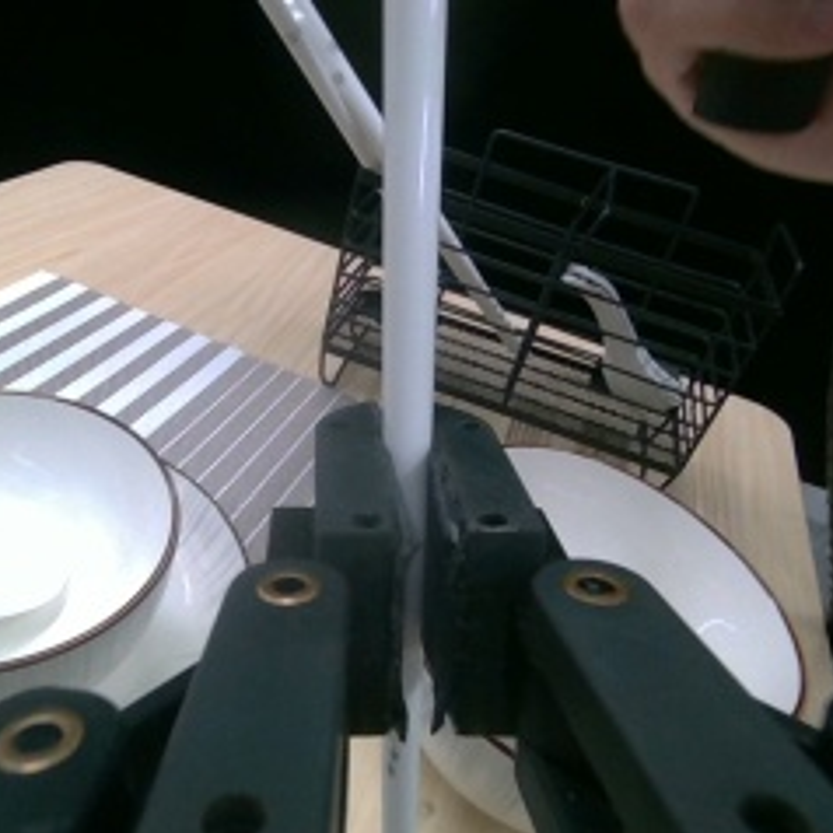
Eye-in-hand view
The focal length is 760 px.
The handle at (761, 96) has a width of 1.4cm.
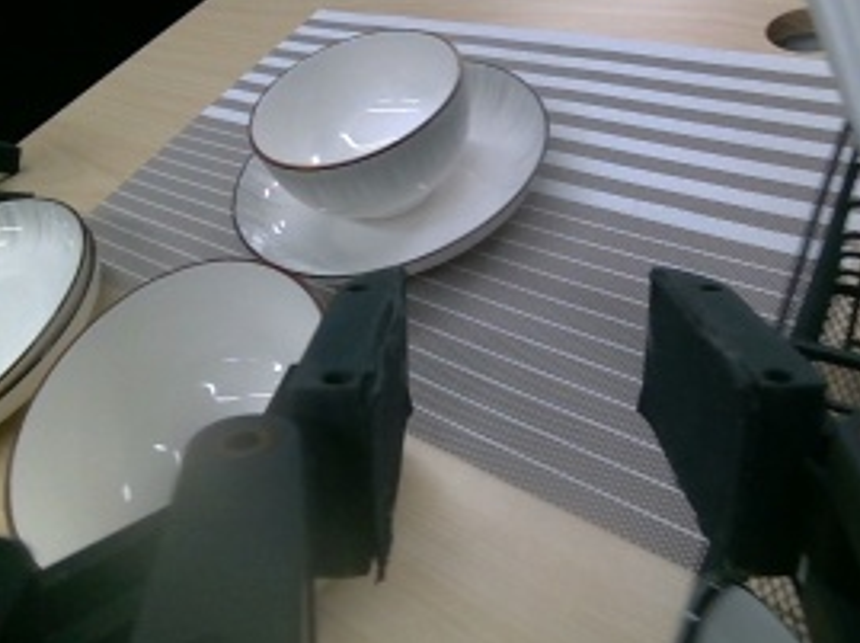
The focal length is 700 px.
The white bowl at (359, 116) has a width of 11.4cm.
